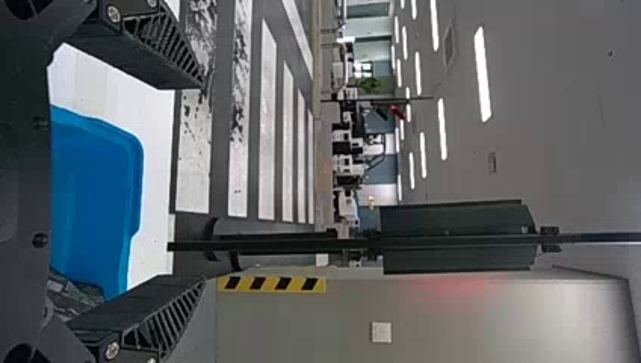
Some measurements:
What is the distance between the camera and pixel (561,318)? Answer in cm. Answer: Around 202.1 cm.
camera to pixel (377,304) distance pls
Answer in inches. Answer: It's about 86.1 in away.
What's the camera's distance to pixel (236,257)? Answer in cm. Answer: Around 270.0 cm.
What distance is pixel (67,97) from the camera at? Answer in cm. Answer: It's about 39.2 cm away.
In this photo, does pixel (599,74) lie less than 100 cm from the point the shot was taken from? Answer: No
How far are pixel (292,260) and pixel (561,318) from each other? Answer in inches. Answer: About 132.0 in apart.
